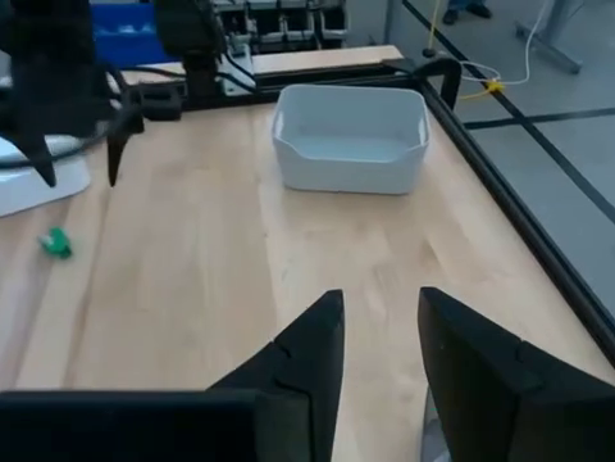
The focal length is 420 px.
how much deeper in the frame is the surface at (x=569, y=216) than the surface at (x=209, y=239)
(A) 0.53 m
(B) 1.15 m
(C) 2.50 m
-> (B)
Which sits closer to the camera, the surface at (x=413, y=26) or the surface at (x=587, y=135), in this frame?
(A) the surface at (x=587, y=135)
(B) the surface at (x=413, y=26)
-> (A)
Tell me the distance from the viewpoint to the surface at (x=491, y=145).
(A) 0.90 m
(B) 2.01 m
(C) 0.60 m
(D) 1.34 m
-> (B)
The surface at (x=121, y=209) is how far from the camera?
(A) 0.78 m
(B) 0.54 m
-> (B)
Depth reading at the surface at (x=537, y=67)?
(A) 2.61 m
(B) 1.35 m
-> (A)
